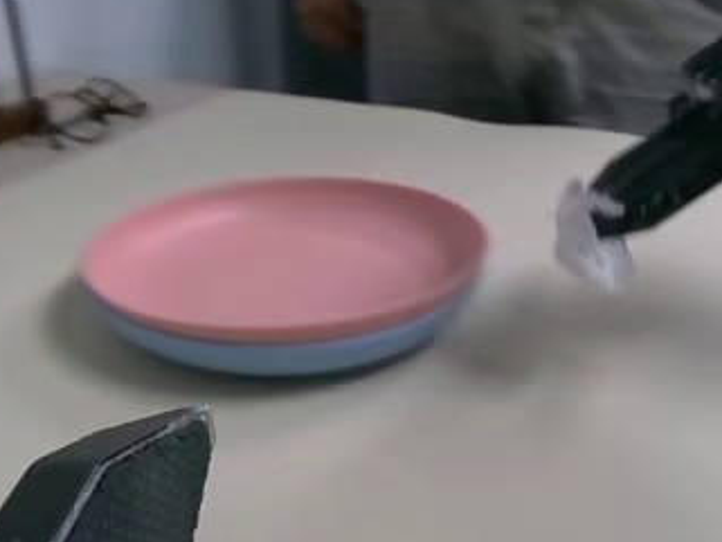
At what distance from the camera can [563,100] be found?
2.786ft

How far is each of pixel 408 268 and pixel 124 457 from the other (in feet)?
1.241

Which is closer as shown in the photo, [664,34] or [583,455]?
[583,455]

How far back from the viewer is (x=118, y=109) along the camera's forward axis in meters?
0.798

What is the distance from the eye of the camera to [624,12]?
81.4 cm

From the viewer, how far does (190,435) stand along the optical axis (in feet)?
0.324

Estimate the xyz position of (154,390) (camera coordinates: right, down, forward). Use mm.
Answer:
(-86, 50, 374)

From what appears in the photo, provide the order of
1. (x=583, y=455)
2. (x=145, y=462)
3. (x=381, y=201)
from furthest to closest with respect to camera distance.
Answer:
(x=381, y=201)
(x=583, y=455)
(x=145, y=462)

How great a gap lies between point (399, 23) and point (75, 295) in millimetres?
530

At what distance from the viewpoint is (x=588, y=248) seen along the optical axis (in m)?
0.369

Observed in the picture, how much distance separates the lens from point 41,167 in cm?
66.4

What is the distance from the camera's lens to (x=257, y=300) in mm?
434

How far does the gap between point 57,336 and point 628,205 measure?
10.33 inches

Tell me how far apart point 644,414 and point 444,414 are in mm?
82

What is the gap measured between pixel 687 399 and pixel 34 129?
57.8cm

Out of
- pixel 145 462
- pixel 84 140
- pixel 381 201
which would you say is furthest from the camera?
pixel 84 140

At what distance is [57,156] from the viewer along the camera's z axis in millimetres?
686

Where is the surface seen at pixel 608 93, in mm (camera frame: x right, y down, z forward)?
(234, -168, 838)

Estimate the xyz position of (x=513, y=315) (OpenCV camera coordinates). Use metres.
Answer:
(0.075, 0.022, 0.431)

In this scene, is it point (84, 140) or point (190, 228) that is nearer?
point (190, 228)

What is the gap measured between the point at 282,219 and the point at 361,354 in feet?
0.530

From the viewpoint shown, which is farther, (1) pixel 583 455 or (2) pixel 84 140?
(2) pixel 84 140

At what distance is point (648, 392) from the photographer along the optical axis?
365mm
